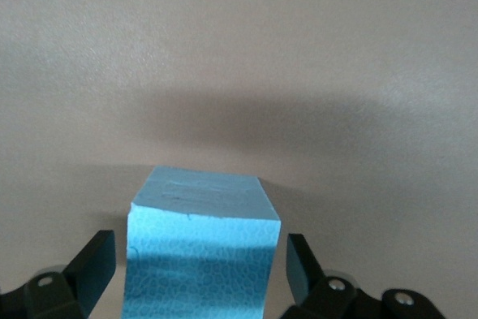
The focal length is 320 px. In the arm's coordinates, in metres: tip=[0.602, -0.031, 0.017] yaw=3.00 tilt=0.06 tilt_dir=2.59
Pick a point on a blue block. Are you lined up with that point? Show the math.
Blue block: pixel (203, 260)
Where the gripper would land: (201, 253)
Offset right in the picture ≈ 0.002 m
Offset up in the picture ≈ 0.021 m, after correcting for the viewing angle (in raw pixels, the point is below the landing spot)
Picture right, in the arm's axes = (cos(yaw), sin(yaw)) = (cos(3.00), sin(3.00)) = (-0.990, 0.141)
Picture up, in the arm's axes = (-sin(yaw), cos(yaw)) = (-0.141, -0.990)
Move = offset right × picture right + offset up × picture up = 0.002 × (-0.990, 0.141) + 0.021 × (-0.141, -0.990) = (-0.005, -0.021) m
New position = tip + move = (0.602, -0.031) + (-0.005, -0.021) = (0.597, -0.052) m
Length of the move = √((-0.005)² + (-0.021)²) = 0.022 m
Lined up (within 0.02 m)? 0.022 ≥ 0.02, so no
